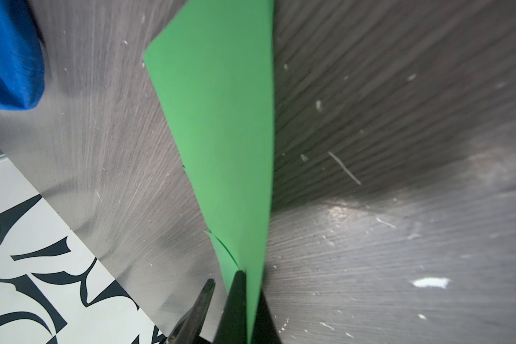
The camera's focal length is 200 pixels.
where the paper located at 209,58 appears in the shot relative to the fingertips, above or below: Above.
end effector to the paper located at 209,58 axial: 0.033 m.
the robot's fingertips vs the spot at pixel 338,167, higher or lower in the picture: Lower.
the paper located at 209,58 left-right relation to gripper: Left.
